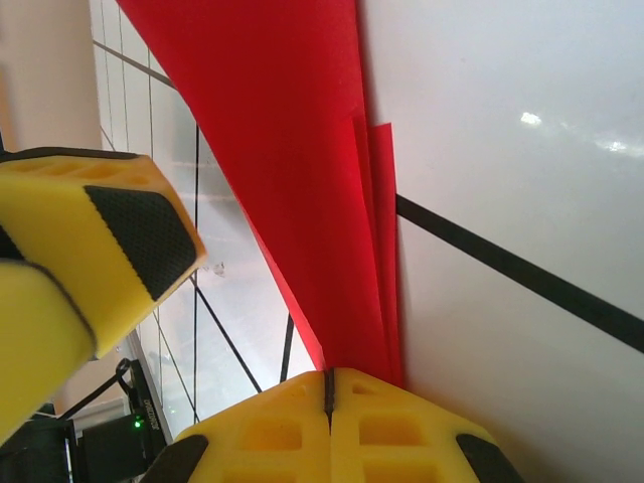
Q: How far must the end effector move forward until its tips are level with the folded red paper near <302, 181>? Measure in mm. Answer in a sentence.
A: In the gripper's forward direction, the gap from the tips to the folded red paper near <302, 181> measures 24 millimeters.
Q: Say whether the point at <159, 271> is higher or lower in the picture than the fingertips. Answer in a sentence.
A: The point at <159, 271> is higher in the picture.
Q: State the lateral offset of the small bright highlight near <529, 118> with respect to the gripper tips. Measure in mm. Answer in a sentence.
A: The TCP must translate sideways to align with the small bright highlight near <529, 118>, by 28 millimeters to the right.
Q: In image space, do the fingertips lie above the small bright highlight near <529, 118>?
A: No.
